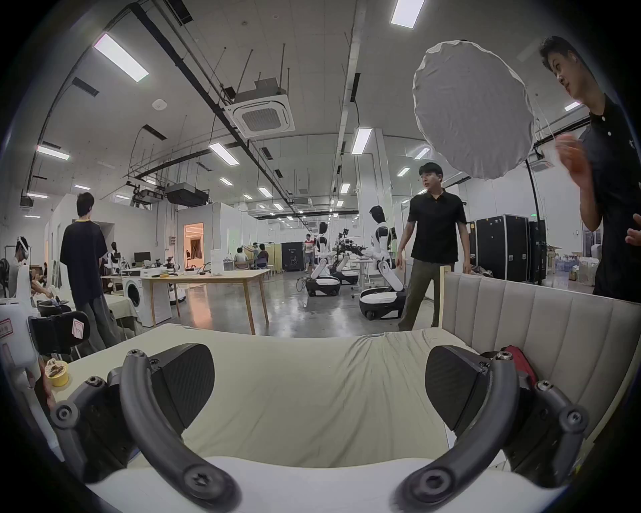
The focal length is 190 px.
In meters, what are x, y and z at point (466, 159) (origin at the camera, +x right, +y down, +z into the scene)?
(0.901, -0.597, 0.837)

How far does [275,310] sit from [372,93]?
5742 millimetres

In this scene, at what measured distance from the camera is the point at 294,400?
1.728 ft

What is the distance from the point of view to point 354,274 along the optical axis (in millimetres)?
4942

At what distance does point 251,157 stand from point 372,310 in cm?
476.7

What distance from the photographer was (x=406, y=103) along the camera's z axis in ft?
12.77

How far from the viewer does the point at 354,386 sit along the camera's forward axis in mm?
589

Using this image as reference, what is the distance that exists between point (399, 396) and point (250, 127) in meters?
3.93

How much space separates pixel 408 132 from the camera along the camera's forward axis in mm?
5350

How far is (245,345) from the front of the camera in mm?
951

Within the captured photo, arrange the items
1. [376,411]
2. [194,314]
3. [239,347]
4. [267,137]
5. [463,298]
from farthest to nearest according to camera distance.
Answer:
[267,137], [194,314], [239,347], [463,298], [376,411]

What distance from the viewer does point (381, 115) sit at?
461.2cm

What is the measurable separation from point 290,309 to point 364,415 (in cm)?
293.9

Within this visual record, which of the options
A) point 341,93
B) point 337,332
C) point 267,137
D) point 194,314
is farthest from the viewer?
point 267,137

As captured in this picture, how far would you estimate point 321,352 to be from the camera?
0.88m

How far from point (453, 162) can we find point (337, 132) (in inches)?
237.93

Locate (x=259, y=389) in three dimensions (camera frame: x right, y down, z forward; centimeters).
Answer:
(-22.9, 49.8, 57.6)

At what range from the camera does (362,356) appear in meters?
0.81

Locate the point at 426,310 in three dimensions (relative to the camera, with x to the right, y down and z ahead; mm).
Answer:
(1571, 797, 2454)

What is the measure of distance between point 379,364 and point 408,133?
24.310 ft

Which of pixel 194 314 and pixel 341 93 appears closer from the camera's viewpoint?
pixel 194 314

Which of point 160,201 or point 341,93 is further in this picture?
point 160,201

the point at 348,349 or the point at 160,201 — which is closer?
the point at 348,349
